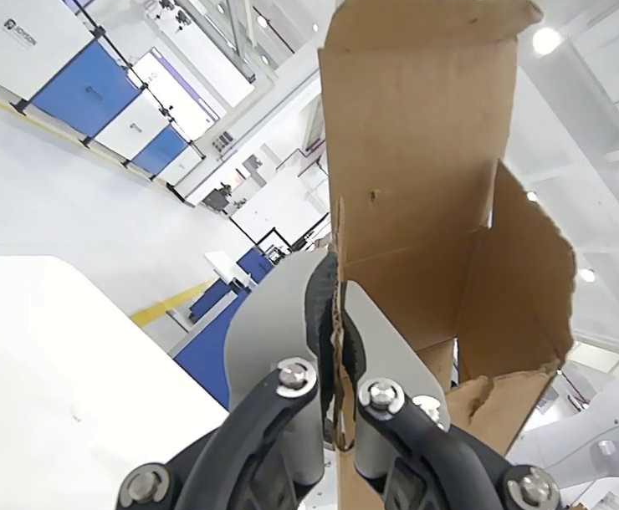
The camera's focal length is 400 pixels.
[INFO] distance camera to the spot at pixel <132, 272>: 3.0 m
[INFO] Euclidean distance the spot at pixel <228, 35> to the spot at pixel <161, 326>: 5.7 m
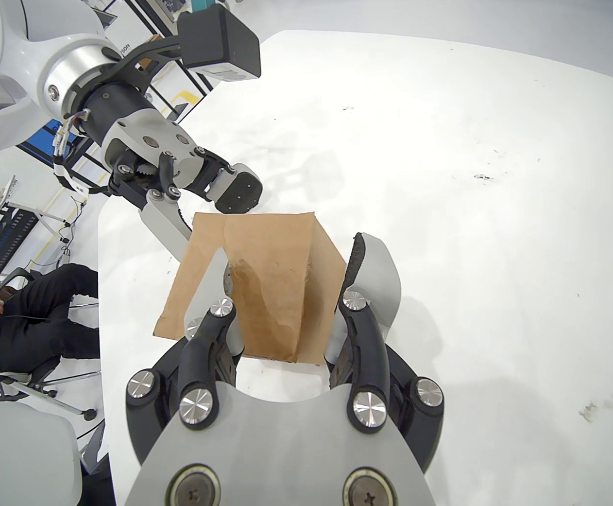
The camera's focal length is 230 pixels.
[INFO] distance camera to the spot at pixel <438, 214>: 0.2 m
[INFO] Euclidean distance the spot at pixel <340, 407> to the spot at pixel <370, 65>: 0.4 m
